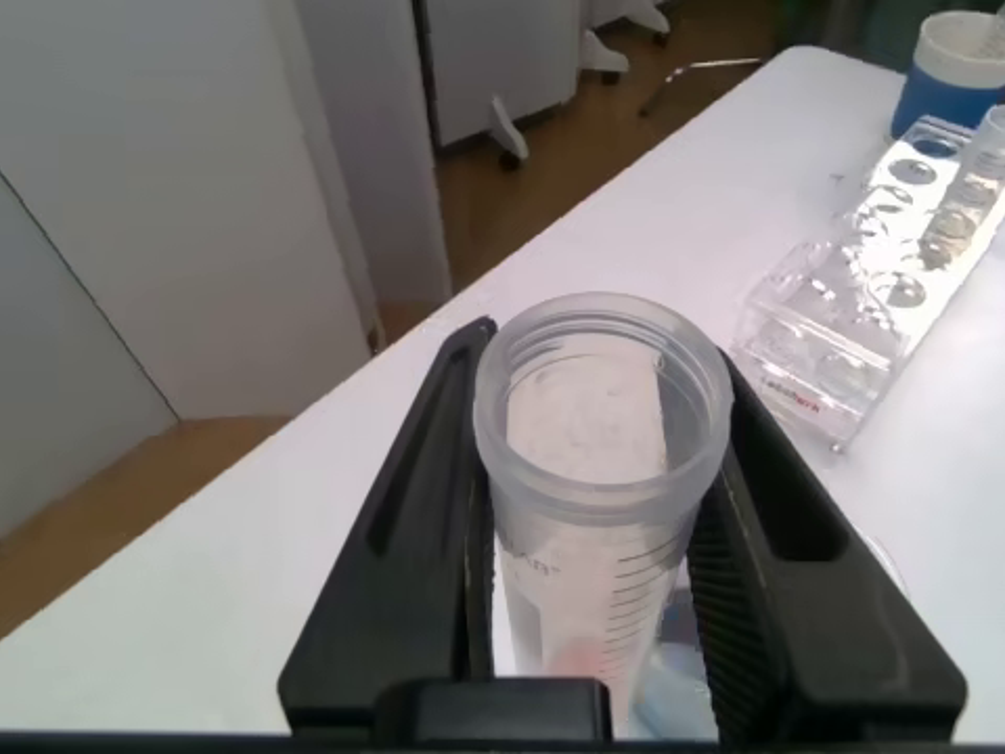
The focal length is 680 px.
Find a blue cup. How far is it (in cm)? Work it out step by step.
Pixel: (972, 53)
Edge pixels: (911, 66), (1003, 95)
Span in pixels = sqrt((1003 - 911)^2 + (95 - 66)^2) = 96 px
Physical span ≈ 6.9 cm
Depth = focal length * physical span / span in pixels = 680 * 6.9 / 96 = 48.9 cm
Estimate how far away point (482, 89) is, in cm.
160.8
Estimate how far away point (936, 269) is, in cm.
38.4
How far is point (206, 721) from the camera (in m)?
0.299
